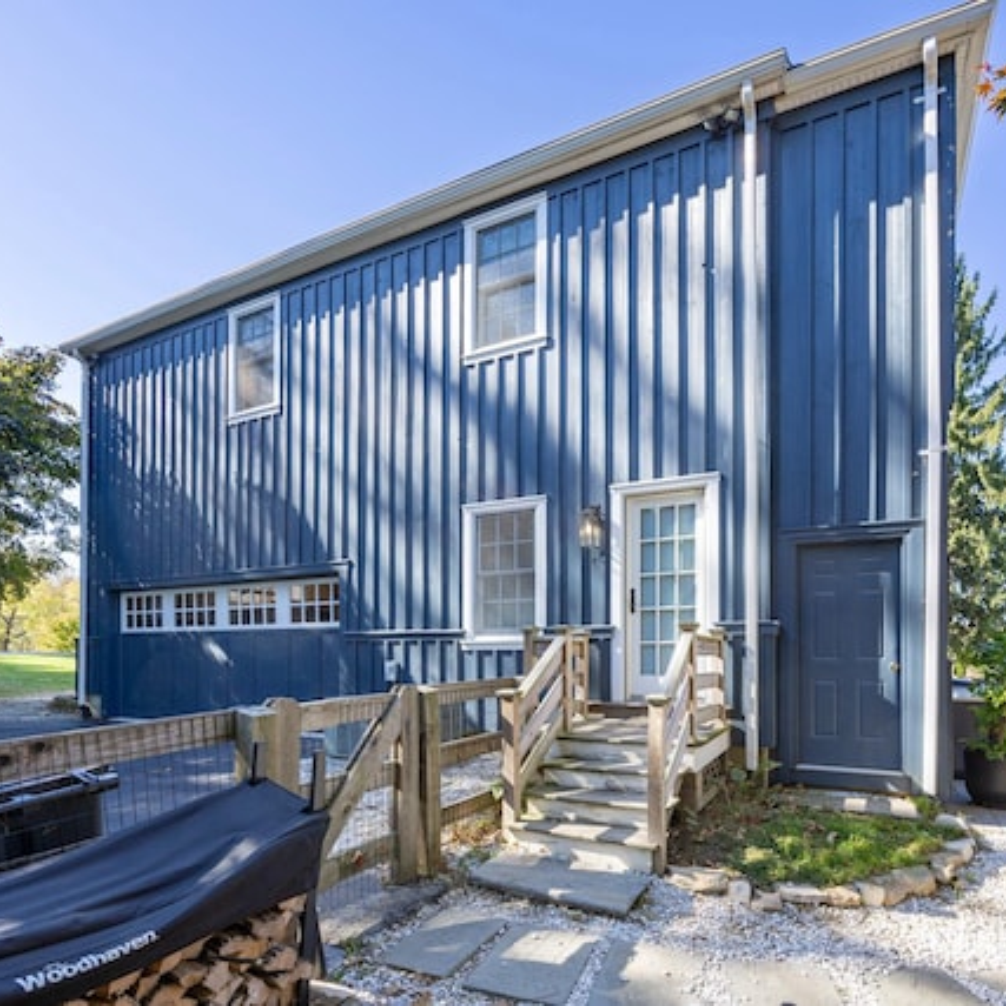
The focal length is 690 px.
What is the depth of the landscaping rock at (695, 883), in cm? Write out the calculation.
Opposite edges: (666, 878), (730, 883)
Physical span: about 34.9 cm
Apparent span = sqrt((730 - 666)^2 + (883 - 878)^2) = 64 px
Distance from the camera = focal length * physical span / apparent span = 690 * 34.9 / 64 = 376.3 cm
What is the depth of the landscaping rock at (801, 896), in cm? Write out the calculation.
Opposite edges: (777, 893), (827, 897)
Physical span: about 25.9 cm
Apparent span = sqrt((827 - 777)^2 + (897 - 893)^2) = 50 px
Distance from the camera = focal length * physical span / apparent span = 690 * 25.9 / 50 = 357.4 cm
